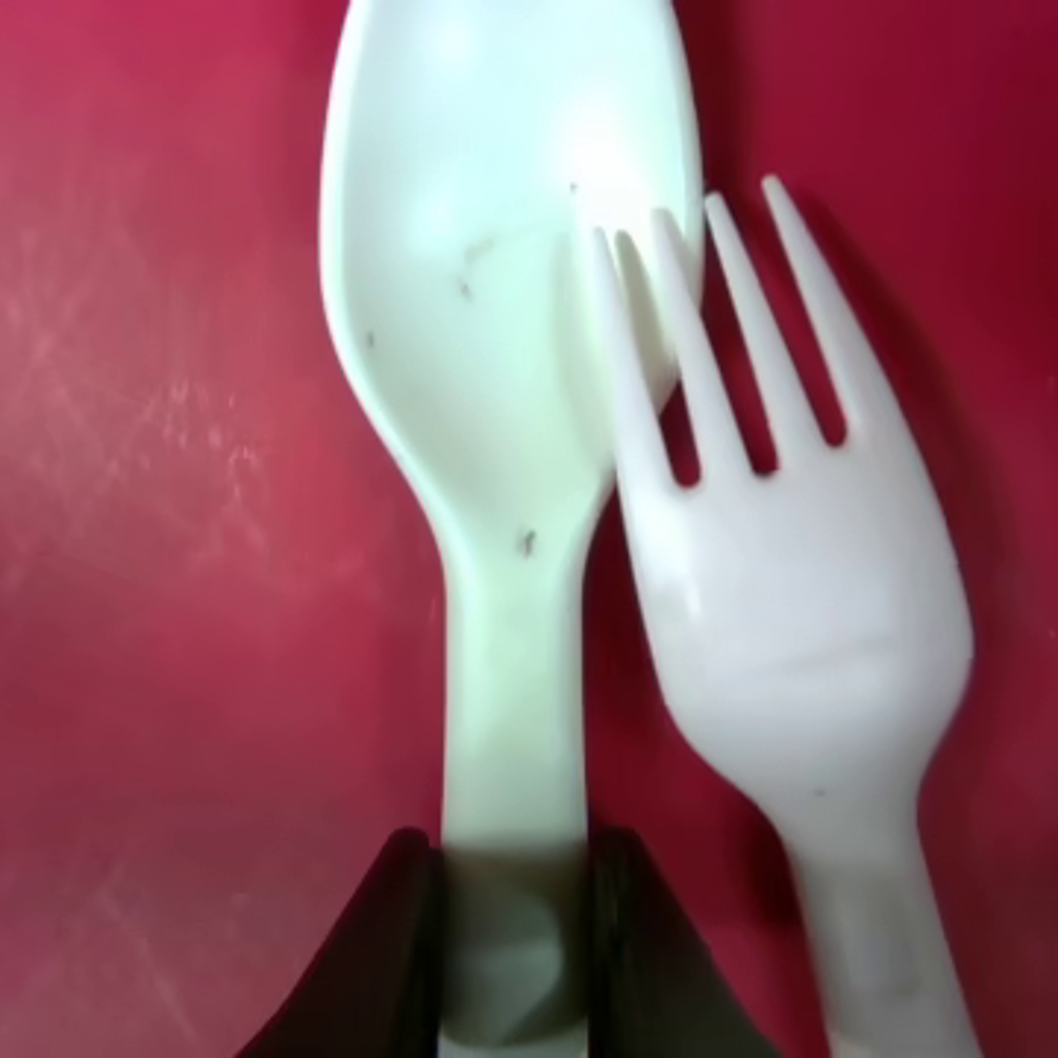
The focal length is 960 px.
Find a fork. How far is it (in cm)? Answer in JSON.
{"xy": [800, 589], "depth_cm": 7.7}
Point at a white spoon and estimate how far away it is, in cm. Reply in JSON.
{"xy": [512, 133], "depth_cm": 8.2}
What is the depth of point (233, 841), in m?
0.106
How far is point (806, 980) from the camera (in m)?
0.092
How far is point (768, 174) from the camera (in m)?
0.085
